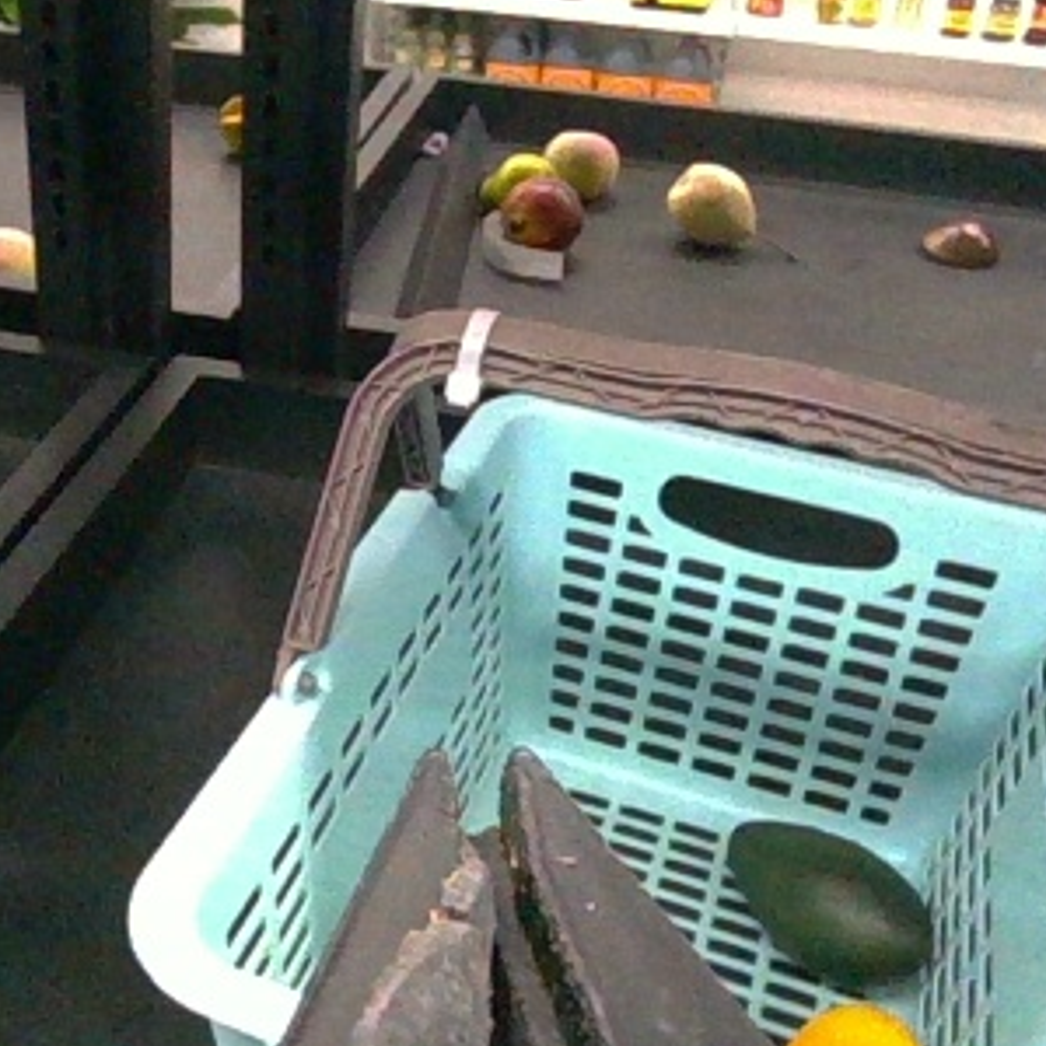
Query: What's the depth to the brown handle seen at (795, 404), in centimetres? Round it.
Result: Looks like 42cm.
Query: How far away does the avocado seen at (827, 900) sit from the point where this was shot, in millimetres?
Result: Depth: 585mm.
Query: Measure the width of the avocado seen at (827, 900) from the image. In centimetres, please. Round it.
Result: That'd be about 6cm.
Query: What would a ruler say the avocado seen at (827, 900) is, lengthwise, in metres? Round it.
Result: Best guess, 0.09m.
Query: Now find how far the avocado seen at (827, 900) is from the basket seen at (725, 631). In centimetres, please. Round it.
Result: Approximately 13cm.
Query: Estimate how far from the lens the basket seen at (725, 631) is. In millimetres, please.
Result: 657mm from the camera.
